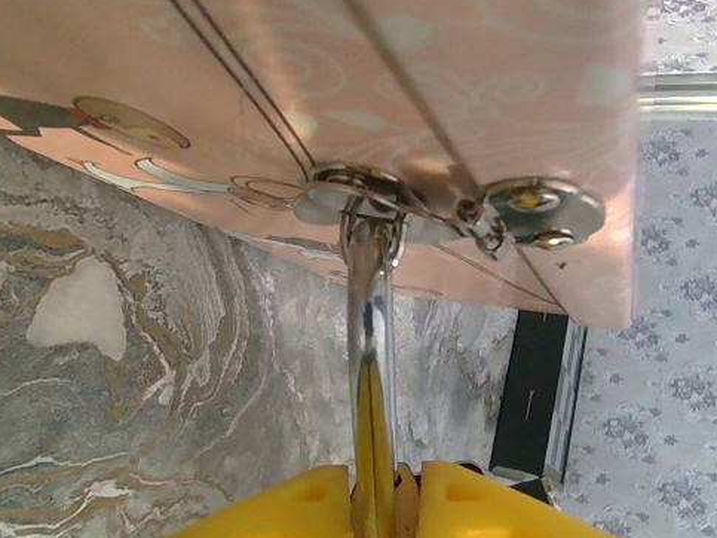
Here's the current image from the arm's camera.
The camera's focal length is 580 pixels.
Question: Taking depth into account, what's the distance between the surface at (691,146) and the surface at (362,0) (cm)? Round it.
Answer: 80

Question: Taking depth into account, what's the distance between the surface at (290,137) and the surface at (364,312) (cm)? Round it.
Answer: 2

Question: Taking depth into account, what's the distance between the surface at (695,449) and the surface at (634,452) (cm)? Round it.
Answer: 6

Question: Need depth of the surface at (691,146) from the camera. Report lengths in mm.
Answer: 711

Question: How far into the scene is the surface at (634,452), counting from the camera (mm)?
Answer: 641

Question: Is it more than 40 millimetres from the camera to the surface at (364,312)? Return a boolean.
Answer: True

